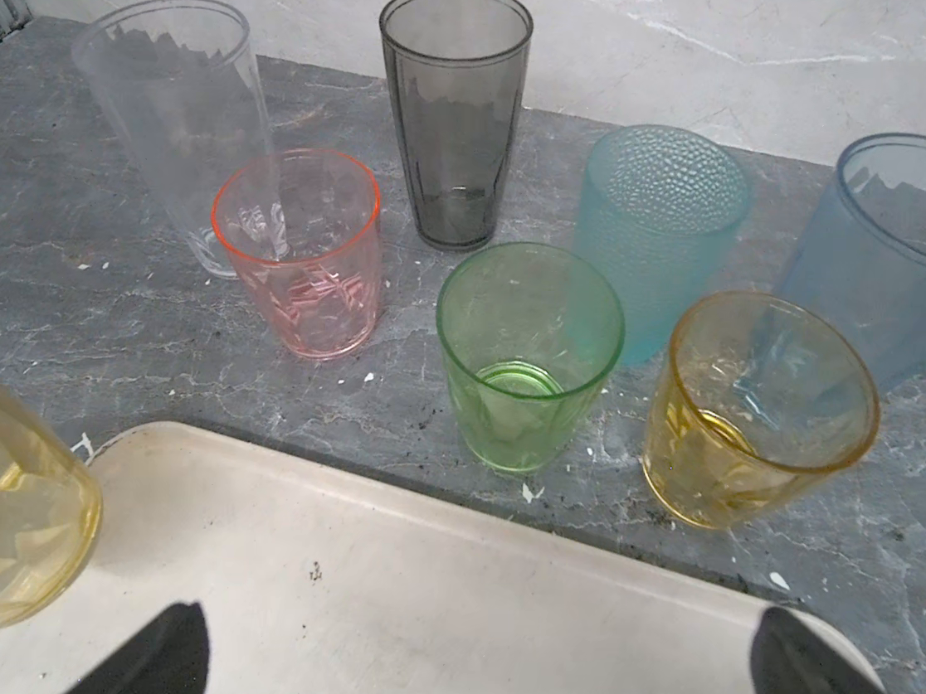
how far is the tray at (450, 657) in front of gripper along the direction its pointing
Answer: 3.6in
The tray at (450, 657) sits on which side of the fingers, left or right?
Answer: left
